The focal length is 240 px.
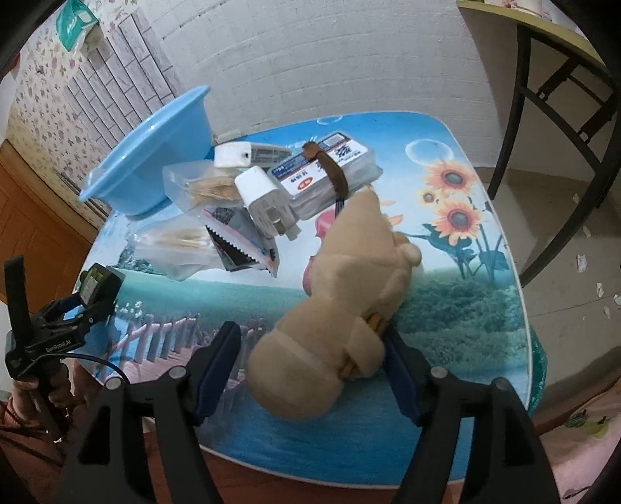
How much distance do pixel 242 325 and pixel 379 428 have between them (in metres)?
0.102

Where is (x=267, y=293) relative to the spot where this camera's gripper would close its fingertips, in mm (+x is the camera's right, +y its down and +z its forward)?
(-27, -15, 24)

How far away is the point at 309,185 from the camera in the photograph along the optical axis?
0.158m

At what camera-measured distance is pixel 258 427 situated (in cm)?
10.8

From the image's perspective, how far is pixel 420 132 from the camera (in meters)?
0.204

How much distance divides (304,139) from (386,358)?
0.790 feet

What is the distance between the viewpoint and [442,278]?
125 millimetres

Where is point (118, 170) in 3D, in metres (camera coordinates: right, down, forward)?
(-0.200, -0.095, 0.178)

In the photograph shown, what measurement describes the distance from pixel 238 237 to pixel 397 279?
98mm

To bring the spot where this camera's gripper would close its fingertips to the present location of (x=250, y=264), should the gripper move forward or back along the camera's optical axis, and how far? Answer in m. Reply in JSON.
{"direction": "forward", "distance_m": 0.034}

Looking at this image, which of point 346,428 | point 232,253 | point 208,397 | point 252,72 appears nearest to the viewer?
point 208,397

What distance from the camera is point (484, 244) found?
0.126 metres

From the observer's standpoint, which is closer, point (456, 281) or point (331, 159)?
point (456, 281)

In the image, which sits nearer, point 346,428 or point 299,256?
point 346,428

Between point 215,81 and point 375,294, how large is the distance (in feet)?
2.672

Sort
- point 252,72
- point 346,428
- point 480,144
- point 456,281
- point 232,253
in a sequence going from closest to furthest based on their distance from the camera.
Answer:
point 346,428 < point 456,281 < point 232,253 < point 252,72 < point 480,144

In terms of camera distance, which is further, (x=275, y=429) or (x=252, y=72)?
(x=252, y=72)

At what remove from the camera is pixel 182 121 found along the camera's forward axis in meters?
0.206

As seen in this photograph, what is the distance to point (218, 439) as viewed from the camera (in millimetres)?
107

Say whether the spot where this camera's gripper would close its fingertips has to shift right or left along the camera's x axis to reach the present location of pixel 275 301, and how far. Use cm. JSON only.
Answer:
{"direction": "left", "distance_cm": 2.1}

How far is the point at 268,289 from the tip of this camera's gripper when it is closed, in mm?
41

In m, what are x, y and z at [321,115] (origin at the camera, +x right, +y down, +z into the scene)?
(0.045, -0.470, 0.666)

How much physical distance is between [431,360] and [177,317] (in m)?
0.177

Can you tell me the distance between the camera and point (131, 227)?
10.72 inches

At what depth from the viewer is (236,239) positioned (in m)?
0.145

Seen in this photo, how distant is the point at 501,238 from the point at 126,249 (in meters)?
0.391

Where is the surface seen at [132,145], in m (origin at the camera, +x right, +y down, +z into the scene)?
(-0.323, -0.214, 0.312)
